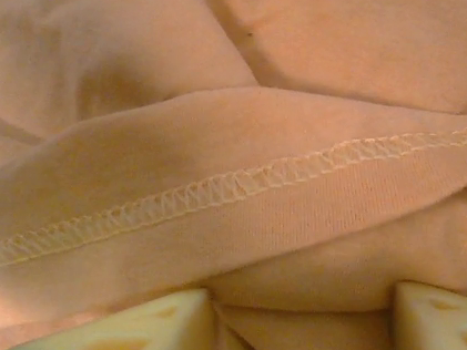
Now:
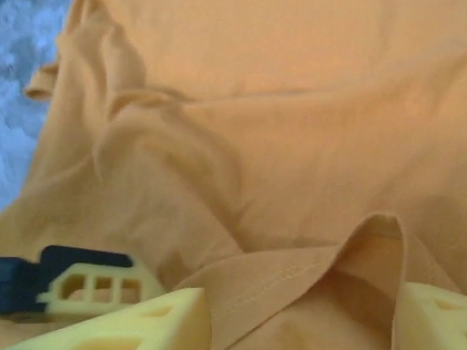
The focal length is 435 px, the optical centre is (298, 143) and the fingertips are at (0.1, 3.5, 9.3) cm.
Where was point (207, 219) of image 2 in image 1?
[196, 15]
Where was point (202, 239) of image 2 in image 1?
[183, 47]
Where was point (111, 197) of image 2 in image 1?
out of view
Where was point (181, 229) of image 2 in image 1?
[143, 21]
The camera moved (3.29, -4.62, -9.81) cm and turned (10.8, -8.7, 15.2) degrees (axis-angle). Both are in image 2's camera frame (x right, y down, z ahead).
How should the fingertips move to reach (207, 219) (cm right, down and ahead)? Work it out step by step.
Same point in image 1: (196, 15)
Lens distortion: small
Without the rotation = (196, 15) rotated by (-10.8, 8.7, -15.2) degrees = (248, 122)
Shift in y = 122 - 219 = -97 px
Pixels from centre = 122 - 143 = -21 px
Depth = (focal length * move down - pixels from centre * move ahead) / shift = (435 * (-4.62) - (-21) * (-9.81)) / (-97) = (-2009.7 - 206.01) / (-97) = -2215.71 / (-97) = 22.8 cm
Right of the camera = (x - centre x) * depth / focal length = (207 - 298) * 22.8 / 435 = -4.8 cm
Down from the camera = (y - centre y) * depth / focal length = (219 - 143) * 22.8 / 435 = 4.0 cm
From the fingertips = (right, down, depth) - fingertips = (-4.8, 4.0, 22.8) - (0.1, 3.5, 9.3) = (-4.9, 0.5, 13.5) cm
Between the fingers? no
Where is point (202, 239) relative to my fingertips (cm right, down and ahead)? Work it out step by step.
Same point in image 1: (183, 47)
Lens distortion: small
Without the rotation = (183, 47) rotated by (-10.8, 8.7, -15.2) degrees = (243, 155)
Shift in y = 155 - 239 = -84 px
Pixels from centre = 155 - 143 = 12 px
Depth = (focal length * move down - pixels from centre * move ahead) / shift = (435 * (-4.62) - 12 * (-9.81)) / (-84) = (-2009.7 - (-117.72)) / (-84) = -1891.98 / (-84) = 22.5 cm
Right of the camera = (x - centre x) * depth / focal length = (202 - 298) * 22.5 / 435 = -5.0 cm
Down from the camera = (y - centre y) * depth / focal length = (239 - 143) * 22.5 / 435 = 5.0 cm
From the fingertips = (right, down, depth) - fingertips = (-5.0, 5.0, 22.5) - (0.1, 3.5, 9.3) = (-5.1, 1.5, 13.2) cm
Between the fingers? no
